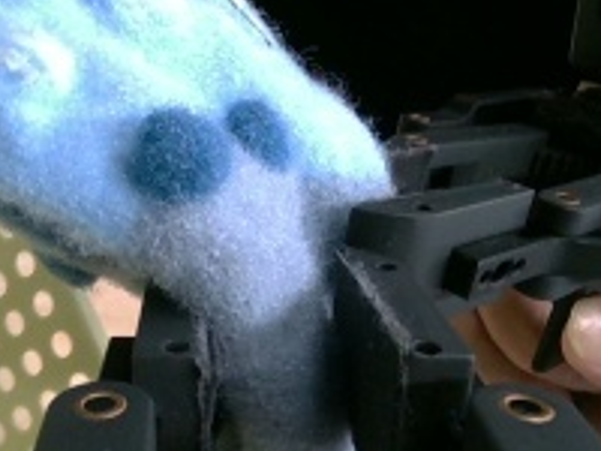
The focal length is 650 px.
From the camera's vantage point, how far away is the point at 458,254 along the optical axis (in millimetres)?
123

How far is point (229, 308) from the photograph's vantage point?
4.05 inches

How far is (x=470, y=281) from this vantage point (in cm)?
12.3

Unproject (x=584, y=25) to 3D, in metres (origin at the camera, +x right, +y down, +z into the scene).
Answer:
(0.077, -0.055, 0.193)

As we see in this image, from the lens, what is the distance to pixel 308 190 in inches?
4.63

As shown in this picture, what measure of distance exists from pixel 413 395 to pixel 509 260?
6.6 cm

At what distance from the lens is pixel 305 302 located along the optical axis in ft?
0.363

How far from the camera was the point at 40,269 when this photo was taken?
20.7 cm

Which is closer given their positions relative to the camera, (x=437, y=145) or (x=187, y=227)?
(x=187, y=227)

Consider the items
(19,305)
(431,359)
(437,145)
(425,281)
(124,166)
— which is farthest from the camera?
(19,305)

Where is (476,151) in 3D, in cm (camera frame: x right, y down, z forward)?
(4.3, -1.8, 16.9)

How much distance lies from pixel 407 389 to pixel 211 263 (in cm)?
4.2

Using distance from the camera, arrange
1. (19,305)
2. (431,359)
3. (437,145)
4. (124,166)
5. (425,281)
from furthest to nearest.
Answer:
(19,305) → (437,145) → (425,281) → (124,166) → (431,359)

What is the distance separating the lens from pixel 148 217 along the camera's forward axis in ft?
0.326

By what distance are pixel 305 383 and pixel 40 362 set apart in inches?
5.34

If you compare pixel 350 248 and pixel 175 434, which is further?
pixel 350 248

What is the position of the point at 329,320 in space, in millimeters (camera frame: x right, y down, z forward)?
(5, 16, 113)

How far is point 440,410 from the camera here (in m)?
0.071

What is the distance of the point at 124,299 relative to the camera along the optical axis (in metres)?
0.345

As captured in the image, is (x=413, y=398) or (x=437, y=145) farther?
(x=437, y=145)

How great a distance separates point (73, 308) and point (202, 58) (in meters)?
0.122

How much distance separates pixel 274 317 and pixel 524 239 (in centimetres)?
5.5
